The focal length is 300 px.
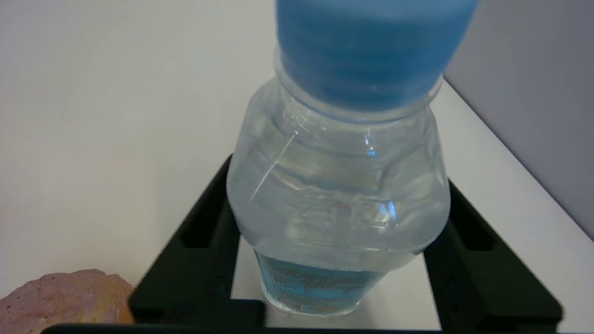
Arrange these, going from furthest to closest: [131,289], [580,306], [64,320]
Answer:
[580,306] > [131,289] > [64,320]

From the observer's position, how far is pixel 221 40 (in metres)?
0.36

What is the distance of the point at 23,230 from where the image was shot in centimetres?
20.3

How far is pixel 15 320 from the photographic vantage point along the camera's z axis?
0.12 meters

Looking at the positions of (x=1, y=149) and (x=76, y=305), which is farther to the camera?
(x=1, y=149)

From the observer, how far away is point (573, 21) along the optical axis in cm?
20.7

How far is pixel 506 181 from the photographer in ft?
0.82

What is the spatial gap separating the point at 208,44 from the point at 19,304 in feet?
1.00

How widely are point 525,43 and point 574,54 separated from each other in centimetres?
3.8

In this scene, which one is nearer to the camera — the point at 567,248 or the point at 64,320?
the point at 64,320

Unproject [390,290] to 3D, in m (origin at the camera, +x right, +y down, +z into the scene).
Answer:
(0.059, 0.078, 0.190)

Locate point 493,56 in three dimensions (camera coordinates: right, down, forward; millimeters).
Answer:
(178, -102, 271)

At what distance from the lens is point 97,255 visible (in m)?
0.20

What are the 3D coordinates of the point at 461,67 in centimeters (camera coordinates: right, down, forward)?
(17.0, -10.5, 31.0)

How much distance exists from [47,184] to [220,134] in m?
0.14

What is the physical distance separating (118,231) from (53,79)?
7.87 inches

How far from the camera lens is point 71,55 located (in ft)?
1.05

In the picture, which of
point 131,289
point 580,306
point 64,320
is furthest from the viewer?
point 580,306

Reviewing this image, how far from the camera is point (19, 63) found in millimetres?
306

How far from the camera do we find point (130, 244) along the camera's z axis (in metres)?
0.20

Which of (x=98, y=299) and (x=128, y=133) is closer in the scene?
(x=98, y=299)

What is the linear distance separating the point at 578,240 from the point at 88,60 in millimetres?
472

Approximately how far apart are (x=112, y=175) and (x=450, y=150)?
0.29 meters
